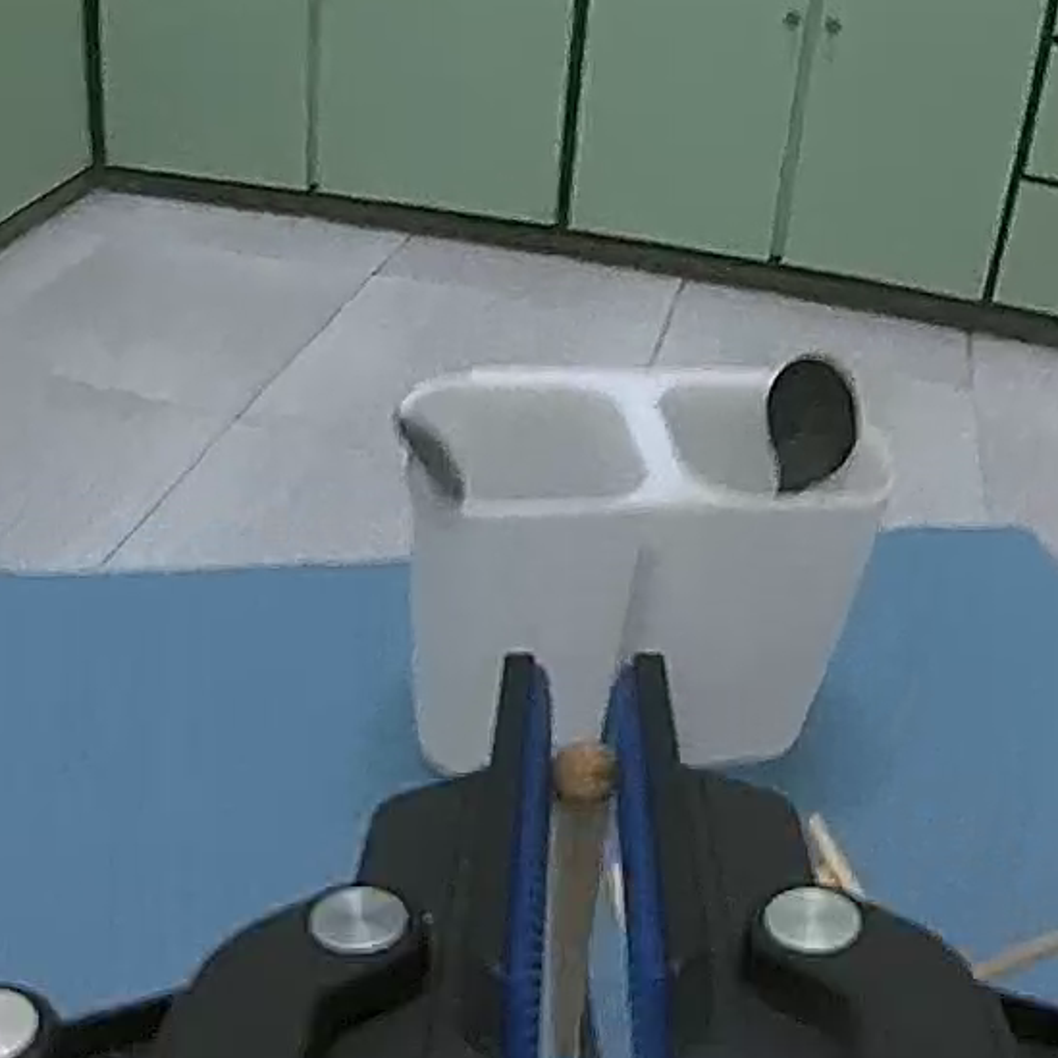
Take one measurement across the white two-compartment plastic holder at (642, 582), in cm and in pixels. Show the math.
Physical size ≈ 14.1 cm
Edge pixels: (412, 572), (867, 561)
Size in pixels = √((867 − 412)² + (572 − 561)²) = 455 px
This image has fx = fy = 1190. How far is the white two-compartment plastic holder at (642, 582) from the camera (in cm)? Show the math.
Distance from the camera = focal length × physical size / size in pixels = 1190 × 14.1 / 455 = 36.9 cm
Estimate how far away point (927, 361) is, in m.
1.83
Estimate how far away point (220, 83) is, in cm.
202.7
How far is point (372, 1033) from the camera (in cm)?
7.1
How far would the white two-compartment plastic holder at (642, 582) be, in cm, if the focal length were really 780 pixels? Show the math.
Distance from the camera = focal length × physical size / size in pixels = 780 × 14.1 / 455 = 24.2 cm
